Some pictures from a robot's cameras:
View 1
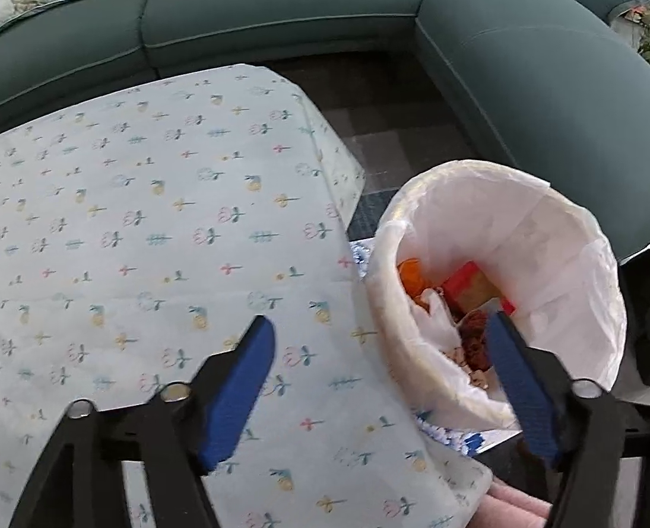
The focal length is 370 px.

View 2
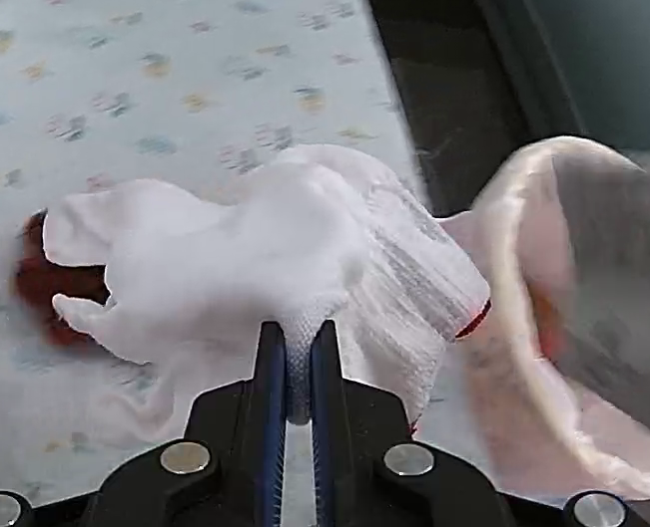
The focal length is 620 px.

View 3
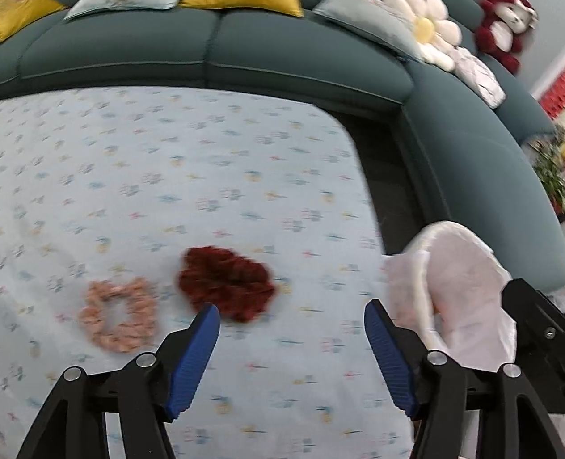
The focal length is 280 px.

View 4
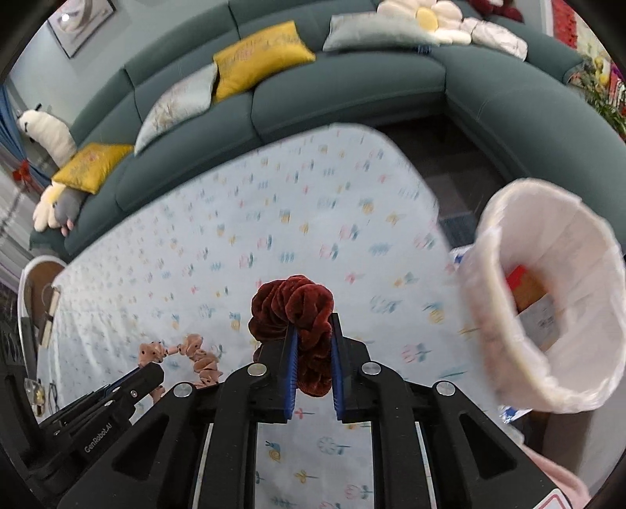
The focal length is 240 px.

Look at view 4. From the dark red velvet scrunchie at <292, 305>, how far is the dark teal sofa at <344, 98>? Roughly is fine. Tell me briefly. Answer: It comes to 75 centimeters.
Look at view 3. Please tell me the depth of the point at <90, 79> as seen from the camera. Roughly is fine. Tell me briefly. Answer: Somewhere near 60 centimeters.
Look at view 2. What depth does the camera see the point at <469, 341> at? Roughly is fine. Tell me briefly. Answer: Somewhere near 34 centimeters.
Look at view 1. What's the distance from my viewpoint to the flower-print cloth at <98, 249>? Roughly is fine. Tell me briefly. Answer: 29 centimeters or so.
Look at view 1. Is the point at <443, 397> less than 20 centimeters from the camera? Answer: No.
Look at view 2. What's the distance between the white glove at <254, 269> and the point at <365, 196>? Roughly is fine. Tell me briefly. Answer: Estimated: 4 centimeters.
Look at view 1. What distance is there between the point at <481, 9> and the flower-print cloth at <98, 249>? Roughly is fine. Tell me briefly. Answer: 84 centimeters
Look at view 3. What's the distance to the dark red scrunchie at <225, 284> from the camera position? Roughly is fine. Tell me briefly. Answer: Roughly 24 centimeters.
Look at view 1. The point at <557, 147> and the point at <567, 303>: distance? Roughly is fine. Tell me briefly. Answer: The distance is about 30 centimeters.
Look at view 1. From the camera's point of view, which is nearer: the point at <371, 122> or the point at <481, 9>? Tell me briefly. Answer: The point at <481, 9> sits closer.
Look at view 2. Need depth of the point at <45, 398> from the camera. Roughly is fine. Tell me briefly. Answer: Around 25 centimeters.
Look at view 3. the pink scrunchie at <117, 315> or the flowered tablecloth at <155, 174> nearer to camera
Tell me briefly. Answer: The closer one is the pink scrunchie.
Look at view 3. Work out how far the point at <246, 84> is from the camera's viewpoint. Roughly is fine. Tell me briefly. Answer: I'd estimate 75 centimeters.
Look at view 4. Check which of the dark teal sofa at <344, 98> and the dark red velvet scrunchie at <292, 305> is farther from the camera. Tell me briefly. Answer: The dark teal sofa is further.
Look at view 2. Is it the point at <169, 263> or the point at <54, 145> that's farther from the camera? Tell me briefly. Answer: The point at <54, 145> lies farther out.
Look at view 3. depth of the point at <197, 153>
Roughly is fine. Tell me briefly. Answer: Estimated at 33 centimeters.
